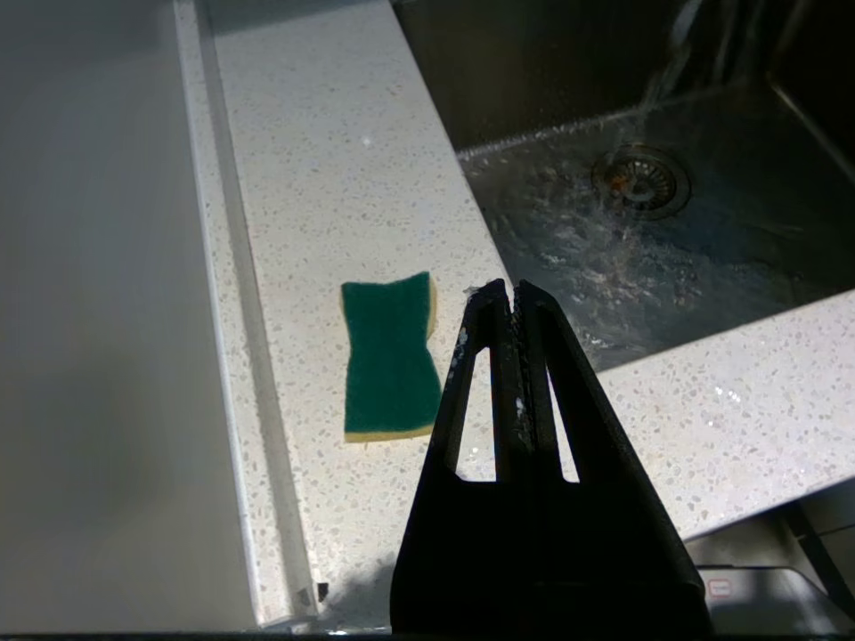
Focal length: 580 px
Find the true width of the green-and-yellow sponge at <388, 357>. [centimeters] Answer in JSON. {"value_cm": 4.9}
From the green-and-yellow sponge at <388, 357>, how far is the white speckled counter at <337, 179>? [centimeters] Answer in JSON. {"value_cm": 15.2}
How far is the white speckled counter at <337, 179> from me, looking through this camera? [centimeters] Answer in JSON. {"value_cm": 41.0}
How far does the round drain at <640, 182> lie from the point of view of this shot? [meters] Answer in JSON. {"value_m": 0.702}
